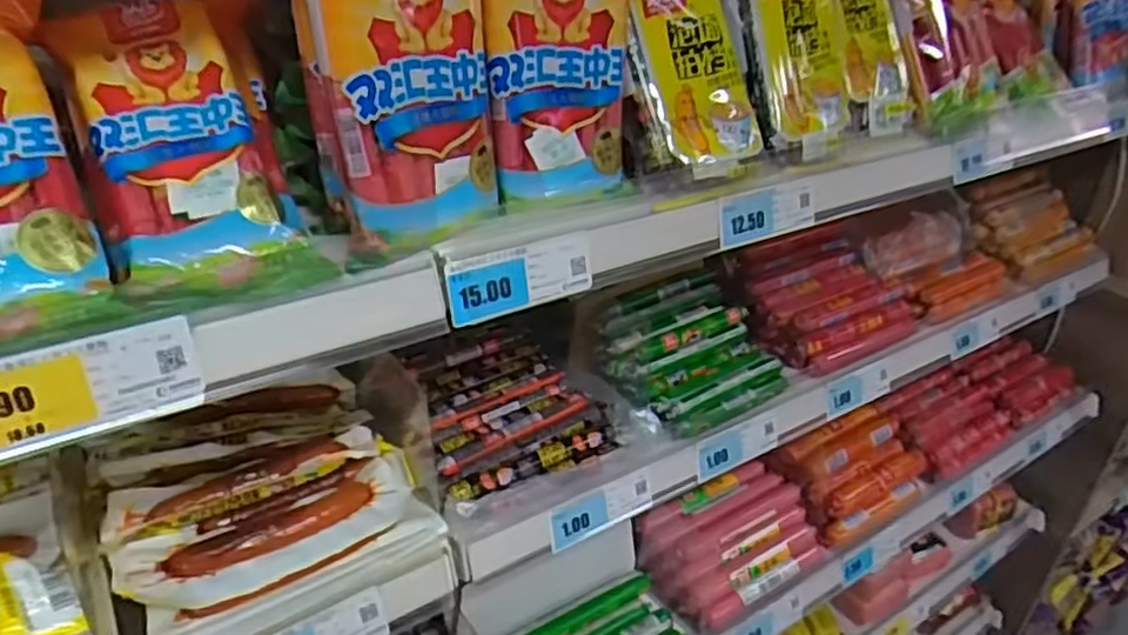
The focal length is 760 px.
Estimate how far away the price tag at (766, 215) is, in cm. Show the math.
Opposite edges: (718, 225), (813, 202)
True span ≈ 7.3 cm
Span in pixels = √((813 - 718)² + (225 - 202)²) = 98 px
Distance from the camera = focal length · true span / span in pixels = 760 · 7.3 / 98 = 56.6 cm
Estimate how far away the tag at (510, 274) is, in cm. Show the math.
Opposite edges: (447, 298), (591, 263)
True span ≈ 9.0 cm
Span in pixels = √((591 - 447)² + (298 - 263)²) = 148 px
Distance from the camera = focal length · true span / span in pixels = 760 · 9.0 / 148 = 46.2 cm
